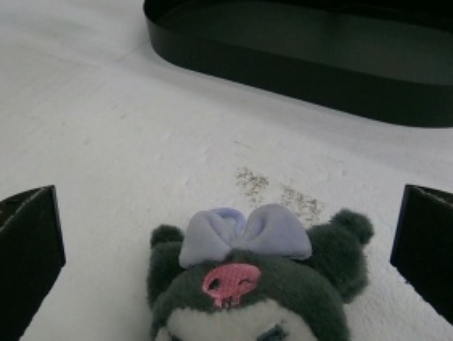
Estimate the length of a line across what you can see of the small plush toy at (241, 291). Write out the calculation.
Actual span ≈ 7.6 cm
Opposite edges: (148, 291), (360, 291)
Span in the image = 360 - 148 = 212 px
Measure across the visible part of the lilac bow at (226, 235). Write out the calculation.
Actual span ≈ 4.3 cm
Opposite edges: (185, 239), (303, 230)
Span in the image = sqrt((303 - 185)^2 + (239 - 230)^2) = 118 px
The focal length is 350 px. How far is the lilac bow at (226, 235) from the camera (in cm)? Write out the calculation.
Distance = focal length * actual span / span in the image = 350 * 4.3 / 118 = 12.8 cm
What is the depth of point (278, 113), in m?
0.234
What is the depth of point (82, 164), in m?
0.222
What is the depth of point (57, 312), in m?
0.159
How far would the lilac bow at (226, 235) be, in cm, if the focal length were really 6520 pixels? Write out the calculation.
Distance = focal length * actual span / span in the image = 6520 * 4.3 / 118 = 237.6 cm
